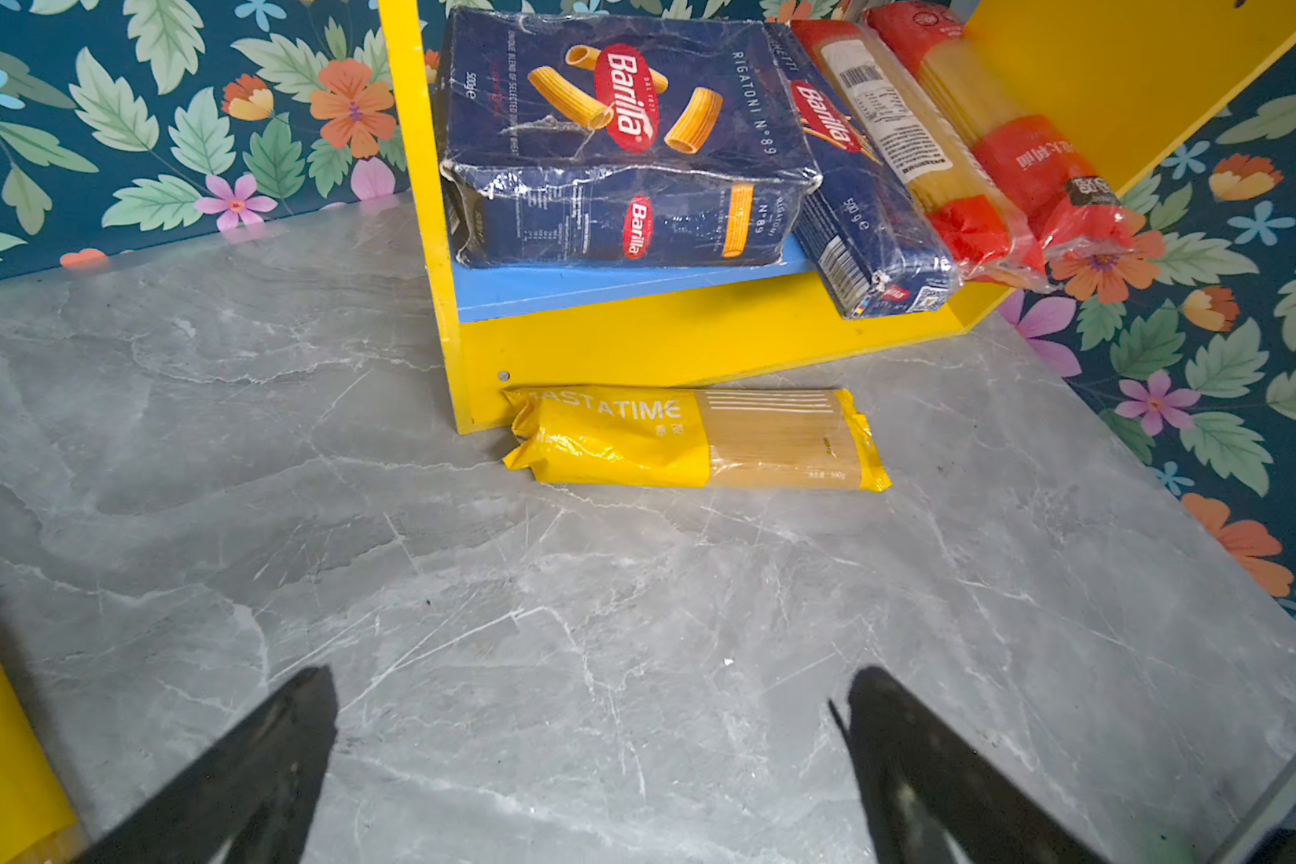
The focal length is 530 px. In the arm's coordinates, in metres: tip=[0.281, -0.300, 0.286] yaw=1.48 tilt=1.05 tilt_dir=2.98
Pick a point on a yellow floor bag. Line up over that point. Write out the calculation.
Yellow floor bag: at (695, 440)
Spot straight below the gripper: (532, 750)
Gap right in the picture: about 0.109 m
Gap up in the picture: about 0.184 m
Picture right, in the arm's axes = (cos(yaw), sin(yaw)) = (cos(1.48), sin(1.48)) = (0.091, 0.996)
Picture up, in the arm's axes = (-sin(yaw), cos(yaw)) = (-0.996, 0.091)
Move = gap right * picture right + gap up * picture up = 0.109 * (0.091, 0.996) + 0.184 * (-0.996, 0.091) = (-0.173, 0.125) m
Goal = tip + move = (0.281, -0.300) + (-0.173, 0.125) = (0.108, -0.175) m
Distance to move = sqrt((-0.173)^2 + 0.125^2) = 0.213 m
Lined up before the move (within 0.02 m)? 0.213 >= 0.02, so no
